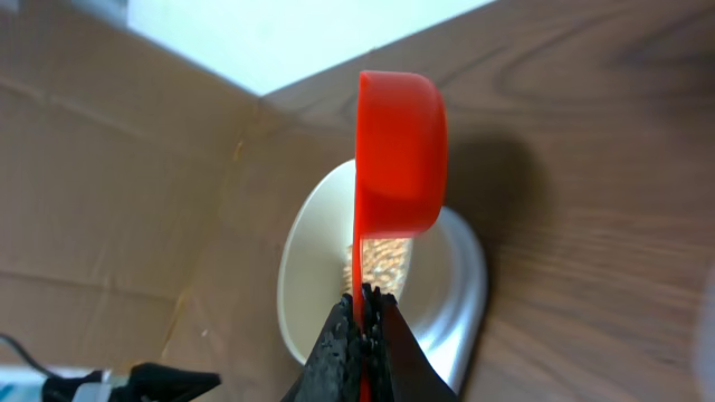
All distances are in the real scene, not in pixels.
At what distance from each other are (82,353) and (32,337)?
10.7 cm

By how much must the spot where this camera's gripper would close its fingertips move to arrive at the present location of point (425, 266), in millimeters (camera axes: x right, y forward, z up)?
(47, 144, -9)

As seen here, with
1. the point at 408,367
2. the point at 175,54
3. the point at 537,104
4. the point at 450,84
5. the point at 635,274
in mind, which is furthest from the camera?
the point at 175,54

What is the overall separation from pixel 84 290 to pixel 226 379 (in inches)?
20.00

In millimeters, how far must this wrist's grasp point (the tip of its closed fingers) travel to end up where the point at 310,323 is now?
245

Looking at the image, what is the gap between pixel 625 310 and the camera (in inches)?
8.38

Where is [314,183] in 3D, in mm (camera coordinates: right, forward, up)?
(-64, 584, 25)

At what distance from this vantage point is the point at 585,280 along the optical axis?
0.23 metres

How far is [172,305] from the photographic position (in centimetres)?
96.5

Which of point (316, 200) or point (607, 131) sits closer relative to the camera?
point (607, 131)

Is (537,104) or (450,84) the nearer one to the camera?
(537,104)

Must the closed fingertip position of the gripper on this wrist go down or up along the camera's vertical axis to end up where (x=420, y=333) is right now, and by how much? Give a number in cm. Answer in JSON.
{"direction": "down", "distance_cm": 6.5}

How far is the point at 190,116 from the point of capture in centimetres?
93.7

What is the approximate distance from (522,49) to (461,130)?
0.296 feet

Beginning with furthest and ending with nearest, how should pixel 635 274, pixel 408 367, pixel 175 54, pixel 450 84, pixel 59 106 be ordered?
pixel 175 54, pixel 59 106, pixel 450 84, pixel 635 274, pixel 408 367

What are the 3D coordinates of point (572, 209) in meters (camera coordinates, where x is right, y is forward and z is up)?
(0.155, 0.256, -0.007)

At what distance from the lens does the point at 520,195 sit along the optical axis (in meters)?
0.29

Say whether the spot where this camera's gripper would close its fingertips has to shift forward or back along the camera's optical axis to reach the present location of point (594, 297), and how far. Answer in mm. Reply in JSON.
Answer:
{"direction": "forward", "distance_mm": 132}

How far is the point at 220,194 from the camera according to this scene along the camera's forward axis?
1.00 m

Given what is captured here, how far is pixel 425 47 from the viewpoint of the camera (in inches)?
18.33

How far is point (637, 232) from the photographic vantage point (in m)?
0.22

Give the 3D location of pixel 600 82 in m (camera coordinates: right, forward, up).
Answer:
(0.185, 0.270, 0.088)

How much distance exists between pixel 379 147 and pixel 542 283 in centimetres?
21.4

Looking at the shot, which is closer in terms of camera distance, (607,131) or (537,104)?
(607,131)

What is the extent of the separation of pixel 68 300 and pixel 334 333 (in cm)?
104.3

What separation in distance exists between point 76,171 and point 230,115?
0.38 metres

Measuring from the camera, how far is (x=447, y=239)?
0.923 ft
